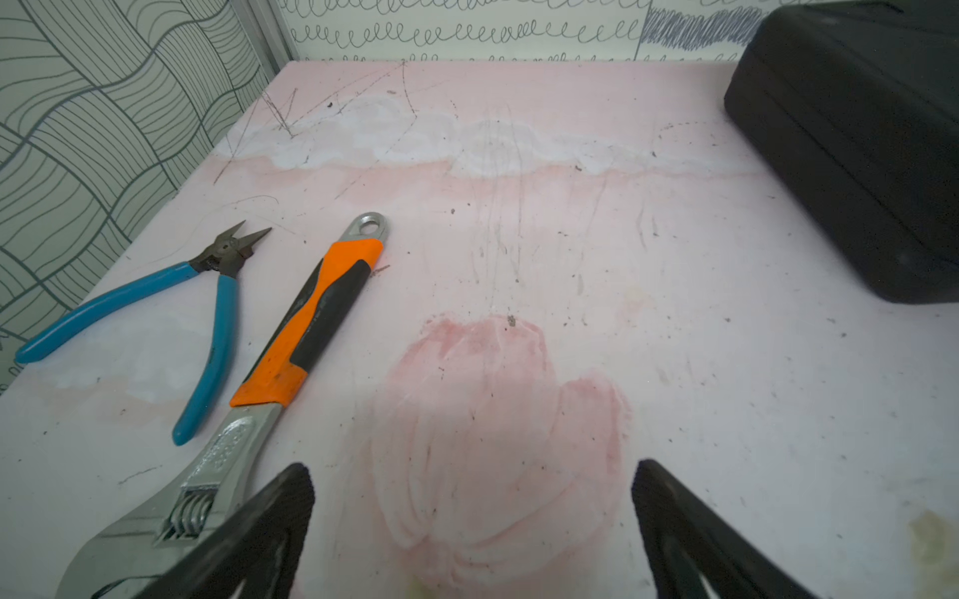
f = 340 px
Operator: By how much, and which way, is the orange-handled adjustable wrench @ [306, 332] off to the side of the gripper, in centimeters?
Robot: Left by 8.0 cm
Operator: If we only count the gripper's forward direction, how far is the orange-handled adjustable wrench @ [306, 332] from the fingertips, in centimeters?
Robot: Approx. 7.4 cm
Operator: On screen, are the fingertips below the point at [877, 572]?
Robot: No
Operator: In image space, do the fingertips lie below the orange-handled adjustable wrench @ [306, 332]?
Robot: Yes
